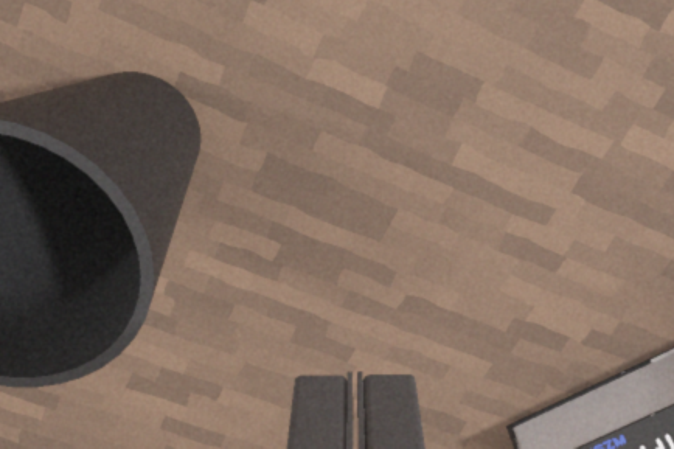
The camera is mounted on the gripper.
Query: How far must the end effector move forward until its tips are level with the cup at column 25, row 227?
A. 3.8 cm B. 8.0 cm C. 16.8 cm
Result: B.
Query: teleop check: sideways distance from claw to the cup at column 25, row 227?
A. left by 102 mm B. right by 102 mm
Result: A.
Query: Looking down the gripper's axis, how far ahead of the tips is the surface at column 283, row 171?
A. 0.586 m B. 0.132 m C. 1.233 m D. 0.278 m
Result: B.
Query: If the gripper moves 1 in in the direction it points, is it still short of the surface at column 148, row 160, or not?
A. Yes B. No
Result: A.
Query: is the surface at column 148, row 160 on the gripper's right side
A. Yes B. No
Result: B.
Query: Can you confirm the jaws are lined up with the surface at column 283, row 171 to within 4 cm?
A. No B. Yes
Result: B.
